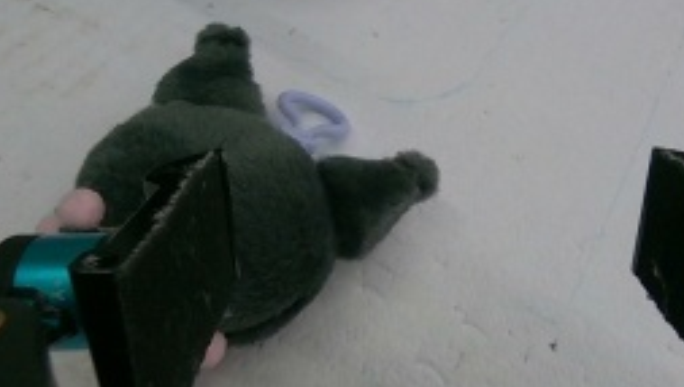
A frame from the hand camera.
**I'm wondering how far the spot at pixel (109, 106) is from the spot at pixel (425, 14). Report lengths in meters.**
Roughly 0.139 meters.

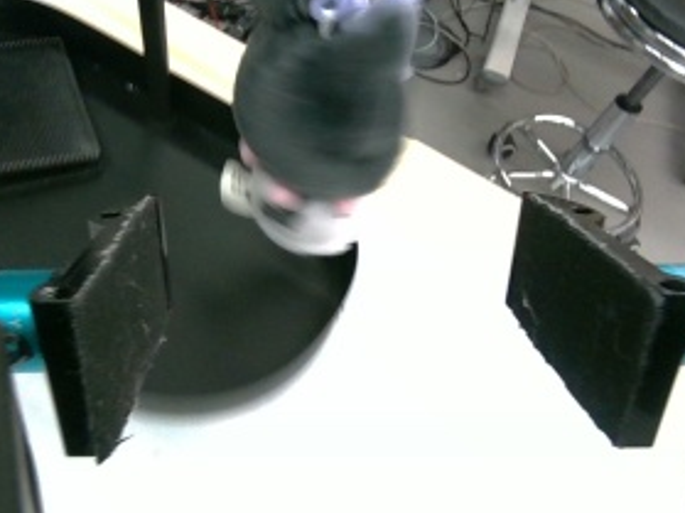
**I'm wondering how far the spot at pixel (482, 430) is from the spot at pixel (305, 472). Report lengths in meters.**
Roughly 0.085 meters.

